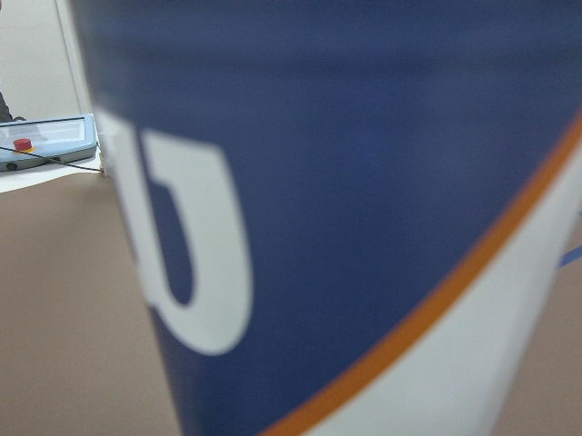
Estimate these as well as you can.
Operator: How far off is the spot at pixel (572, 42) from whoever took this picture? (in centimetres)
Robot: About 13.0 cm from the camera.
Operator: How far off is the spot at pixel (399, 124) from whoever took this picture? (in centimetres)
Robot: About 11.3 cm from the camera.
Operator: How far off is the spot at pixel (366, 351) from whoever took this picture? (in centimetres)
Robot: About 13.1 cm from the camera.
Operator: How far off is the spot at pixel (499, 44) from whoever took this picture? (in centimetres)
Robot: About 11.8 cm from the camera.
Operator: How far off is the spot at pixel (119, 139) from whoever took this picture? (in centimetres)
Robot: About 16.6 cm from the camera.
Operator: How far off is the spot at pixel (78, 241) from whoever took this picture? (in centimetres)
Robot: About 39.9 cm from the camera.
